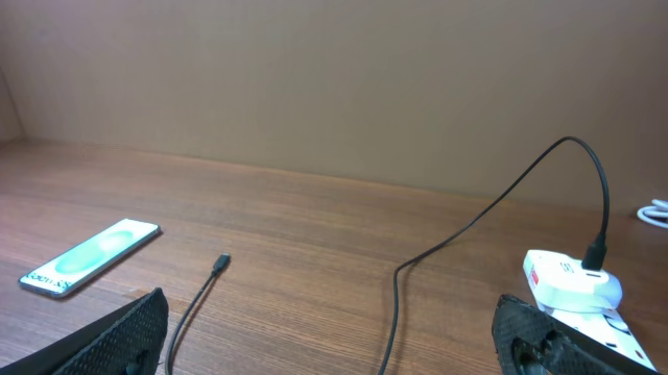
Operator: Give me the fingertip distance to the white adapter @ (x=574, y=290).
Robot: 31.1cm
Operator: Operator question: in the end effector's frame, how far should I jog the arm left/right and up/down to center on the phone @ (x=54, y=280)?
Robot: 30.4cm left, 17.6cm down
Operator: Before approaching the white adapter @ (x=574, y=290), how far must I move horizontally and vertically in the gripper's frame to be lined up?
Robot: 22.1cm right, 14.1cm down
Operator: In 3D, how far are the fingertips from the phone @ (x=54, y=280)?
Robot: 41.4cm
